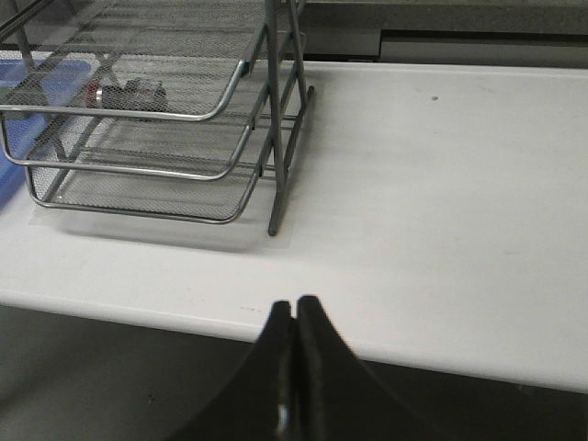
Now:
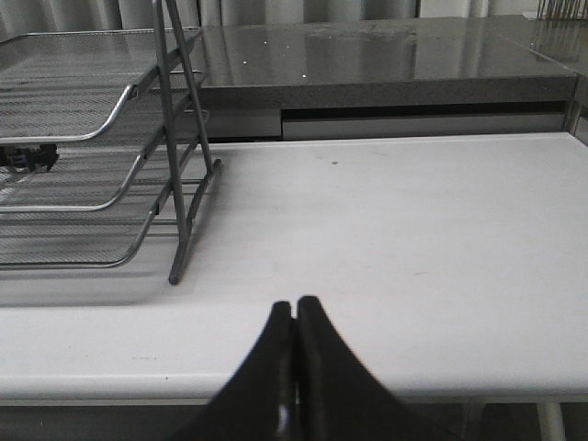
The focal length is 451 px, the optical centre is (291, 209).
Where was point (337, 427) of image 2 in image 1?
on the gripper
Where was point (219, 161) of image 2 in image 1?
[312, 88]
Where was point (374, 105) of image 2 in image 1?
[490, 29]
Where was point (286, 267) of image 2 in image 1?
[376, 229]
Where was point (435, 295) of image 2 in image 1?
[522, 279]
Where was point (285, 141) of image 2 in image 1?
[382, 63]
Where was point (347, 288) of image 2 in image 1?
[435, 260]
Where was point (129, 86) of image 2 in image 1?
[241, 61]
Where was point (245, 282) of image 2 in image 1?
[337, 241]
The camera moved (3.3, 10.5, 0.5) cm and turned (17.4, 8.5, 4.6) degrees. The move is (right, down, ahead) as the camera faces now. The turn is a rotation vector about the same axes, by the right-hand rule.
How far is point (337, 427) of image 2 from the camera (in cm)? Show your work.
Match in image 1: it moves with the camera, so can't triangulate
Estimated depth: about 6.2 cm
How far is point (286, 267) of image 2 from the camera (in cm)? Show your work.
Match in image 1: (376, 229)
Lens distortion: small
Without the rotation = (376, 229) rotated by (-17.4, -8.5, -4.6) degrees = (318, 366)
Parallax in y = 366 - 267 = 99 px
Pixels from centre = 366 - 209 = 157 px
Depth = (focal length * move down - pixels from centre * move ahead) / parallax = (451 * 10.5 - 157 * 0.5) / 99 = (4735.5 - 78.5) / 99 = 4657 / 99 = 47.0 cm
